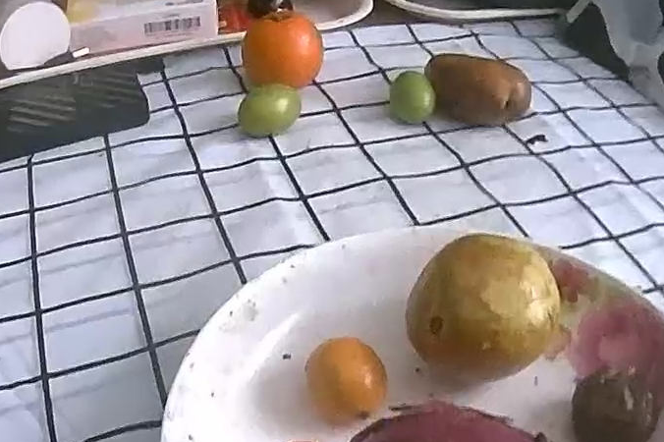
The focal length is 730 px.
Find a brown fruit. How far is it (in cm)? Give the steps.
Position in the image: (479, 87)
Endpoints: (431, 85), (532, 98)
Span in pixels = √((532 − 431)² + (98 − 85)²) = 102 px
Real span ≈ 6.1 cm
Depth = focal length × real span / span in pixels = 730 × 6.1 / 102 = 43.7 cm
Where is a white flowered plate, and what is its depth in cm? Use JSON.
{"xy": [234, 358], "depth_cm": 26.4}
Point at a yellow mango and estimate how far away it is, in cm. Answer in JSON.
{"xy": [484, 308], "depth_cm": 24.9}
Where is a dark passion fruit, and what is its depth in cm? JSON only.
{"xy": [617, 416], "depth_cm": 25.4}
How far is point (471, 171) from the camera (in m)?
0.400
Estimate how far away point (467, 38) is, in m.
0.525
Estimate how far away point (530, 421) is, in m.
0.273
